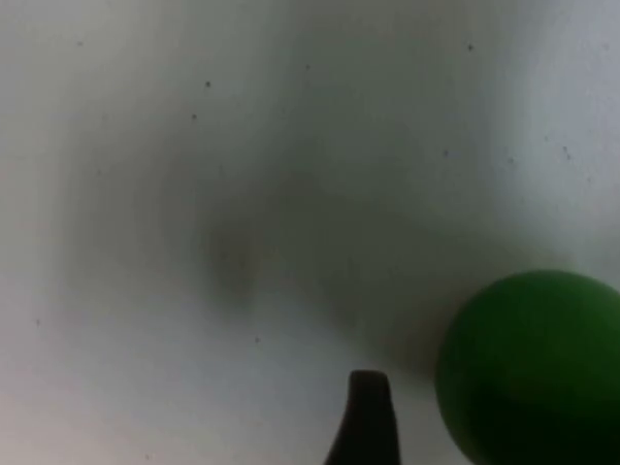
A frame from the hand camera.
In camera coordinates, the ball at <544, 369> has a depth of 10.7 cm.
Behind the spot at <558, 391>, at a greater camera distance, sits the spot at <15, 118>, by 3.9 cm.
The camera is separated from the spot at <424, 67> by 13.6 cm.
The z-distance from the camera to the spot at <582, 164> is 13.7 cm.
The estimated depth of the spot at <120, 42> from the camera is 14.0 cm.
